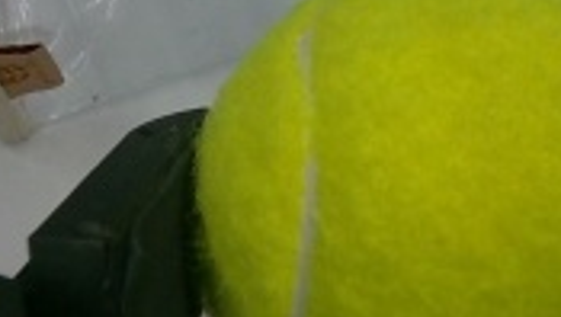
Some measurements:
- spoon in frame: no
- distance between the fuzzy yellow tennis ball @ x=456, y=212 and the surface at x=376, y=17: 1.9 centimeters
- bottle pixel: not in view
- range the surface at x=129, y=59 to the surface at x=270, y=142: 22.3 centimeters
